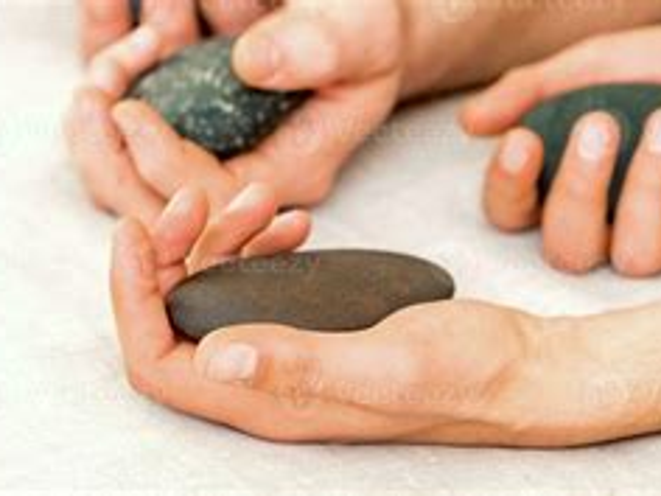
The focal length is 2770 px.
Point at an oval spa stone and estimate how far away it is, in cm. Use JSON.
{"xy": [306, 292], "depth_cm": 86.6}
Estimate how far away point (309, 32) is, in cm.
99.2
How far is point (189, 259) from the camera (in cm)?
90.3
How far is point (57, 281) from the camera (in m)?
0.944
